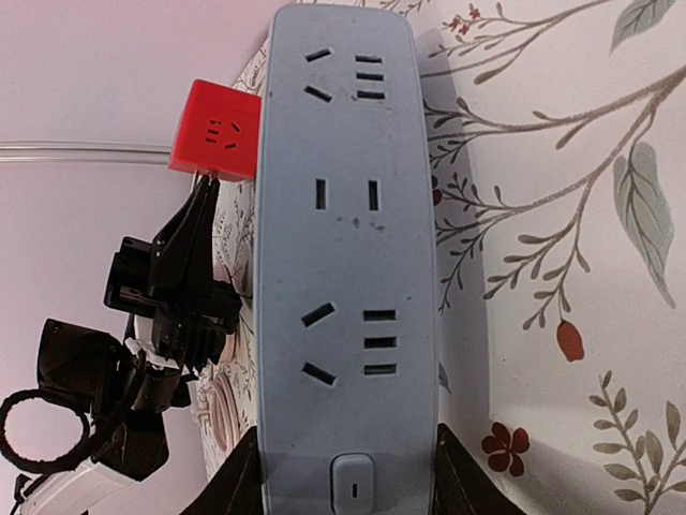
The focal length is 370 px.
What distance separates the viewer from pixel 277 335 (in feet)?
0.265

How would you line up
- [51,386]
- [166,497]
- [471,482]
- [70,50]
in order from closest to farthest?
[471,482], [51,386], [70,50], [166,497]

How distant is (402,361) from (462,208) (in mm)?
47

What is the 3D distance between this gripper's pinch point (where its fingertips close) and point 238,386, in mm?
261

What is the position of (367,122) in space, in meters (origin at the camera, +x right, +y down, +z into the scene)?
(0.006, -0.034, 0.091)

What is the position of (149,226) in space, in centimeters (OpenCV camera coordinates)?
(-36.3, -5.3, 61.3)

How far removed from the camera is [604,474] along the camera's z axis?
2.32 inches

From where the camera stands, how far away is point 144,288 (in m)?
0.231

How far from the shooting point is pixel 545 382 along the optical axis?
0.251 ft

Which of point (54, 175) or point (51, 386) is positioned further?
point (54, 175)

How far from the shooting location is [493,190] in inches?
3.61

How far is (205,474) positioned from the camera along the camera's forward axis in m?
0.661

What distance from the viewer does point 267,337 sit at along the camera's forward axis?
0.081 m

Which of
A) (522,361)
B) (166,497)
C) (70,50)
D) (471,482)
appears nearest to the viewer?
(471,482)

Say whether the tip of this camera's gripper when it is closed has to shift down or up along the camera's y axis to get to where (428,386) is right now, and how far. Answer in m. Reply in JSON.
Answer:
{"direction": "up", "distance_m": 0.021}

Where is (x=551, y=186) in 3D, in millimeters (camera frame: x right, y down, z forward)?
(49, -17, 77)

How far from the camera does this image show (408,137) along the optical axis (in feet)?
0.302

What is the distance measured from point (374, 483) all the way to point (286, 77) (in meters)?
0.107

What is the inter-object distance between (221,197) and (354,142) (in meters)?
0.322

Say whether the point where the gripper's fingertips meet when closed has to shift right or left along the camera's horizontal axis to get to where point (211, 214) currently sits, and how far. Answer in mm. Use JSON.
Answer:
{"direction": "left", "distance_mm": 92}

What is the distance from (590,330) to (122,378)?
31.7 centimetres

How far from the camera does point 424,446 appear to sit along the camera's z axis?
3.18 inches

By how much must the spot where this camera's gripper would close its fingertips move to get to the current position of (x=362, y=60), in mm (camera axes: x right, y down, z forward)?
(4, -108, 1)

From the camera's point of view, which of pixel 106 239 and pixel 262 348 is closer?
pixel 262 348

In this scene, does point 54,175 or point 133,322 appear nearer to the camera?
point 133,322

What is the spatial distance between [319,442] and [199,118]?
0.721 feet
